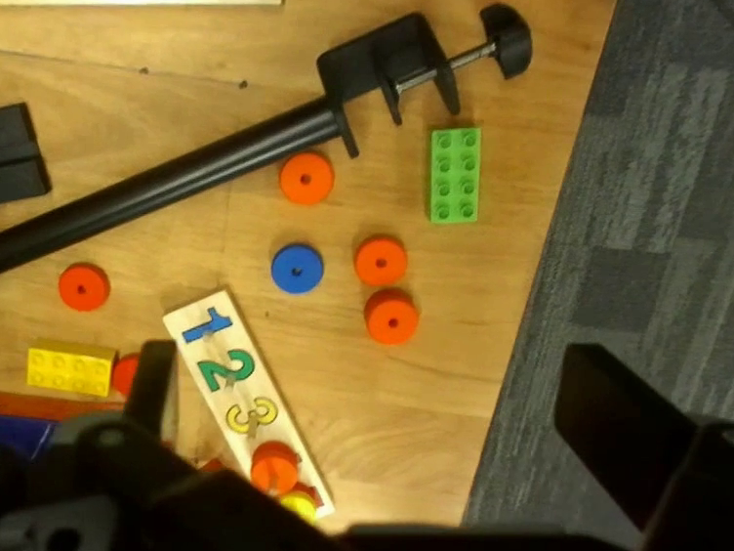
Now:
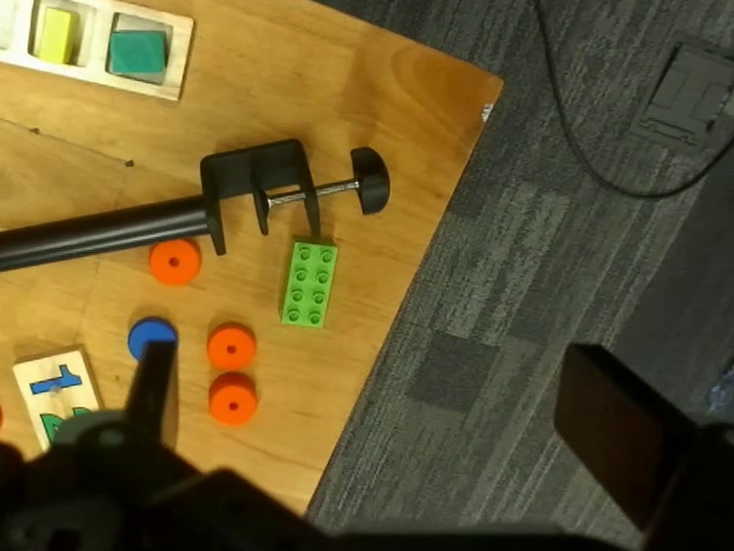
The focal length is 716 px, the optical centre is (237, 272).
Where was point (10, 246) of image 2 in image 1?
[139, 190]
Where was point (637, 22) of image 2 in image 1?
out of view
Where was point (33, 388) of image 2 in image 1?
[186, 337]
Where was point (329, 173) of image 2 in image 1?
[459, 45]
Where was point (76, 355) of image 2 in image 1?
[222, 296]
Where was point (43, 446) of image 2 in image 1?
[206, 395]
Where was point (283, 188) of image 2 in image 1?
[410, 71]
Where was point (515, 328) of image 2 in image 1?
[686, 229]
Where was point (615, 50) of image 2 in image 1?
out of view
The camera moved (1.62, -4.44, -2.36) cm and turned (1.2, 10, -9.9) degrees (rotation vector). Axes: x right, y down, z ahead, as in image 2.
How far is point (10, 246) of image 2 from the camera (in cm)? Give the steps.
Match in image 1: (139, 190)
Lens distortion: small
Without the rotation = (139, 190) rotated by (-1.2, -10, 9.9) degrees = (23, 175)
Disparity in y = 175 - 246 = -71 px
Pixels from centre = 175 - 272 = -97 px
Depth = (focal length * move down - pixels from centre * move ahead) / disparity = (716 * (-4.44) - (-97) * (-2.36)) / (-71) = (-3179.04 - 228.92) / (-71) = -3407.96 / (-71) = 48.0 cm
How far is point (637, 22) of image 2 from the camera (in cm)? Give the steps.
Match in image 1: out of view, so can't triangulate
Depth: about 134.2 cm
